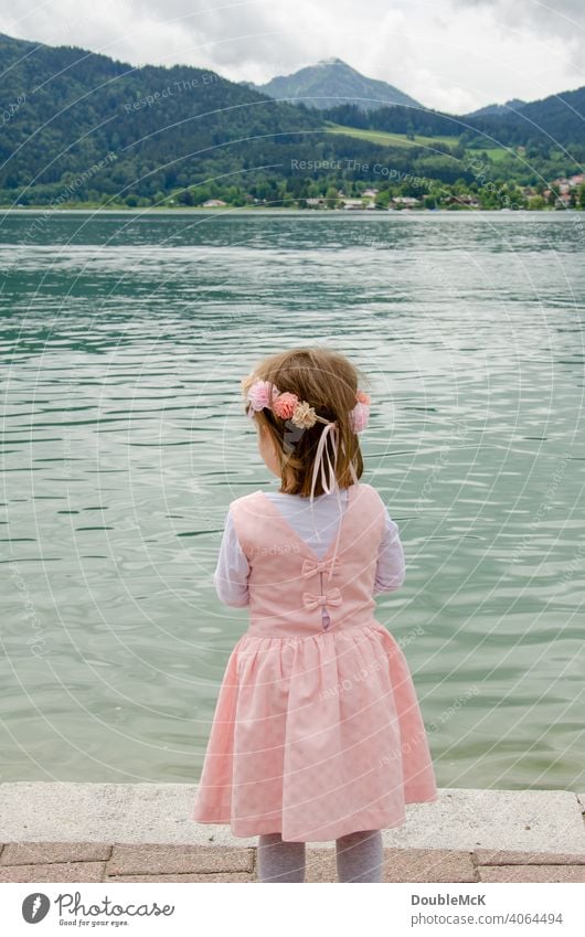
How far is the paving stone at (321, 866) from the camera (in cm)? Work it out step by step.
Endpoints: (321, 847), (321, 882)
Real size ≈ 10.4 cm
Size in pixels = 882 − 847 = 35 px
Focal length ≈ 1210 px
Distance from the camera = focal length × real size / size in pixels = 1210 × 10.4 / 35 = 359.5 cm
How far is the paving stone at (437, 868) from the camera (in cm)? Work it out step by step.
Endpoints: (384, 865), (476, 866)
Real size ≈ 26.8 cm
Size in pixels = √((476 − 384)² + (866 − 865)²) = 92 px
Distance from the camera = focal length × real size / size in pixels = 1210 × 26.8 / 92 = 352.5 cm
